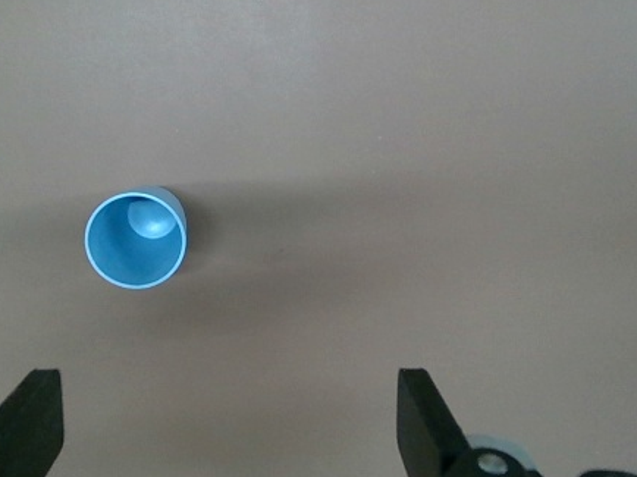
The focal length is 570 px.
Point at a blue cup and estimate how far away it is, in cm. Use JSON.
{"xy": [137, 232], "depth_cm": 54.5}
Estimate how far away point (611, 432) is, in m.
0.620
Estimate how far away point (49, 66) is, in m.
0.523
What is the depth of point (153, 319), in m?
0.568
